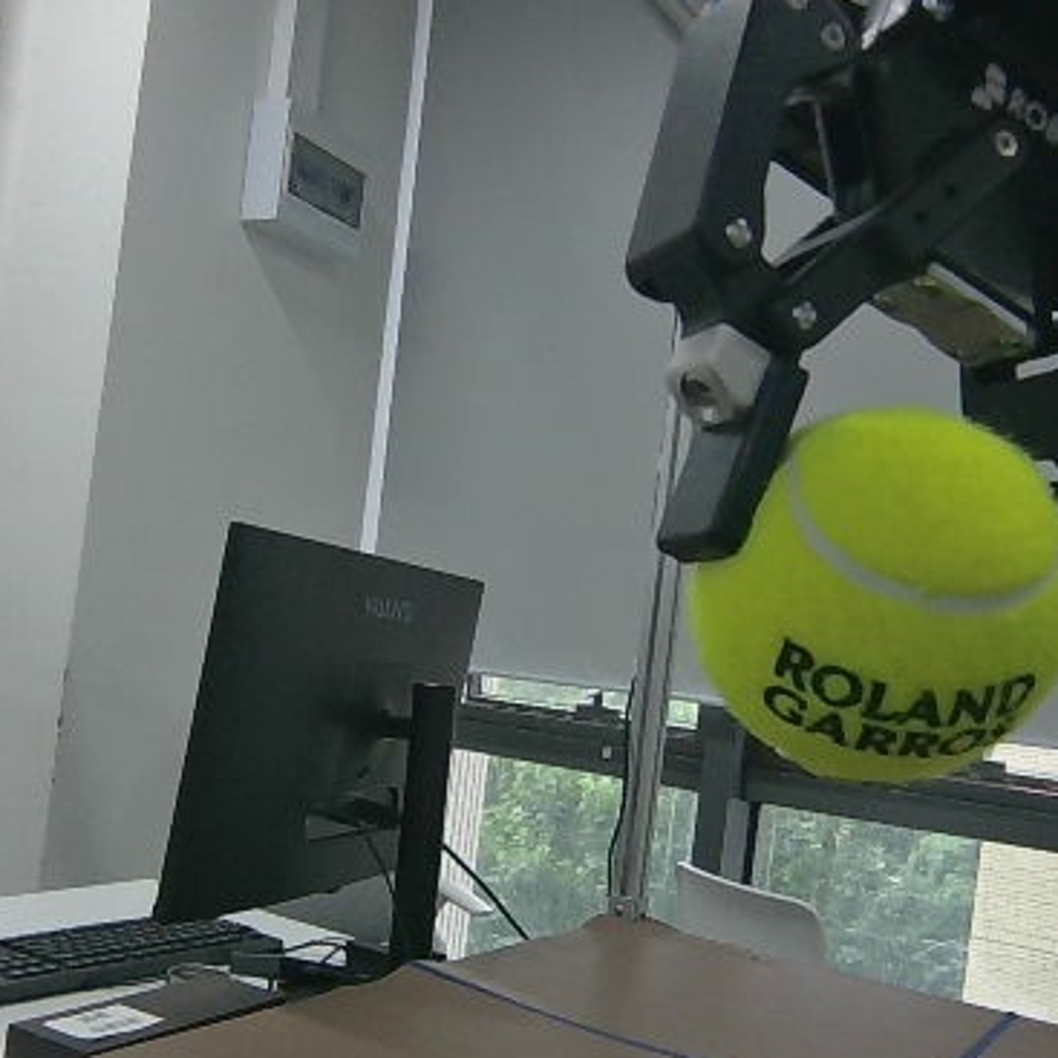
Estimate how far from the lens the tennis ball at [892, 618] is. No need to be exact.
22 centimetres
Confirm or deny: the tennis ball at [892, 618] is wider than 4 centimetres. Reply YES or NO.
YES
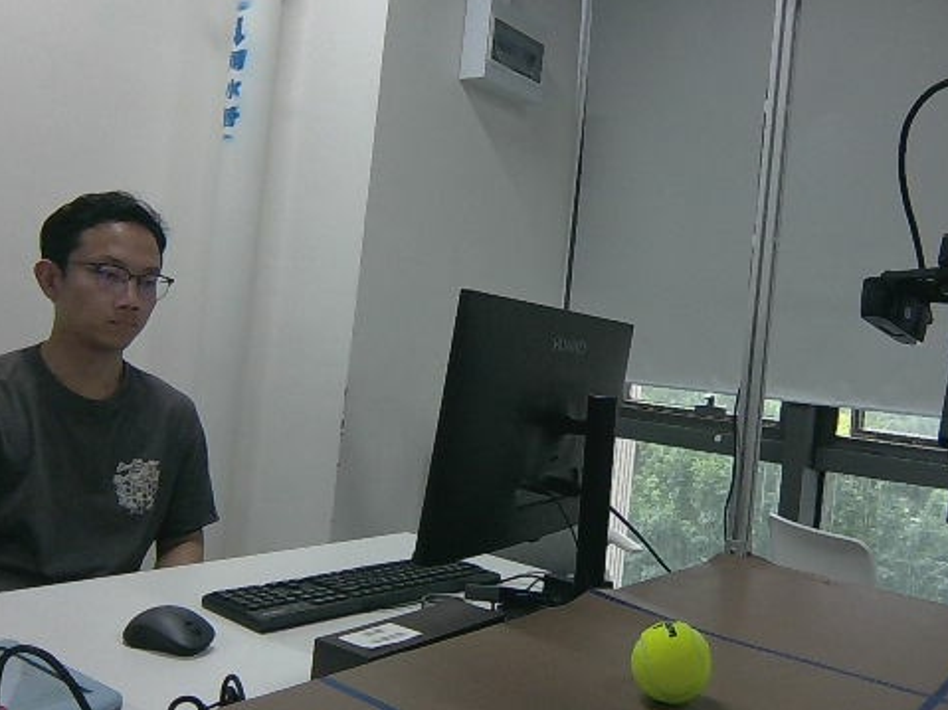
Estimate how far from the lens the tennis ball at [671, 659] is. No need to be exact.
76 centimetres
